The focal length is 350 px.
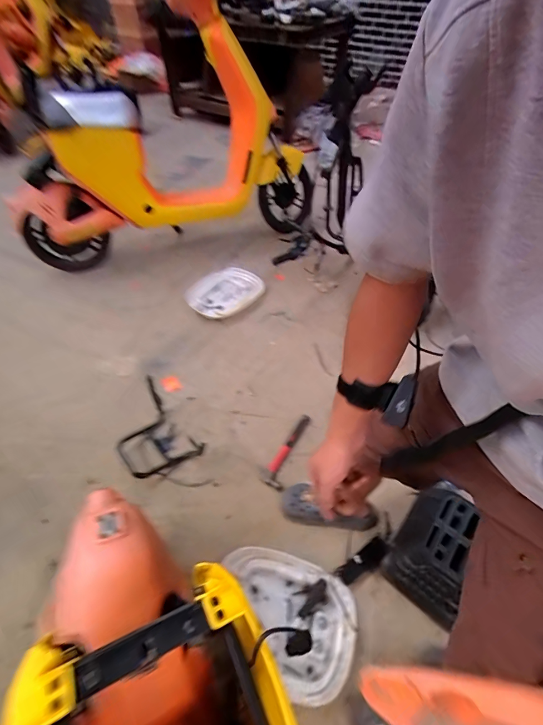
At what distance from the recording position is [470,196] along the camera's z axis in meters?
0.252

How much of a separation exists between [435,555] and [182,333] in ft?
4.217

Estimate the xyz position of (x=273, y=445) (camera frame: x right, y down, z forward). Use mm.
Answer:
(7, 288, 1226)

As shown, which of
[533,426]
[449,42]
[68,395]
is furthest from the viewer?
[68,395]

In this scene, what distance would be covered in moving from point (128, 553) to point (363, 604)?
0.621 metres

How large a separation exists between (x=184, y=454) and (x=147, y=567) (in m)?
0.537

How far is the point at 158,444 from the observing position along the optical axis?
119.0 cm

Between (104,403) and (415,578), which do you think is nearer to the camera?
(415,578)

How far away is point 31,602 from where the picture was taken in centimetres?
91.4

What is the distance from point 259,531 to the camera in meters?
1.043

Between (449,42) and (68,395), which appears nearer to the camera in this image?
(449,42)

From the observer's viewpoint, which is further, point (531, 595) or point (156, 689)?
point (156, 689)

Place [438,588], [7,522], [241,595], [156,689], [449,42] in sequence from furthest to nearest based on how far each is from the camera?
[7,522] > [438,588] > [156,689] > [241,595] > [449,42]

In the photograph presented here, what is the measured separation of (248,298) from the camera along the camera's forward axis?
69.36 inches

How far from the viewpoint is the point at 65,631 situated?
23.24 inches

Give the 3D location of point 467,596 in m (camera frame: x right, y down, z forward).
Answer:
(0.277, 0.330, 0.500)

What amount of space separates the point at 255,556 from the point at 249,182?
1.769 metres

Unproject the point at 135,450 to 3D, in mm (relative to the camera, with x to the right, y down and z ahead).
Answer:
(-465, 300, 1210)

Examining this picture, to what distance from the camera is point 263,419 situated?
1.299 meters

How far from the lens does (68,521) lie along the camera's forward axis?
1.045 m

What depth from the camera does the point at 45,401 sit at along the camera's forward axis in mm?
1265

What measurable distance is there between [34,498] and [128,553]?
60.0 centimetres

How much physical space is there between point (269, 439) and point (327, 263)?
1083 mm
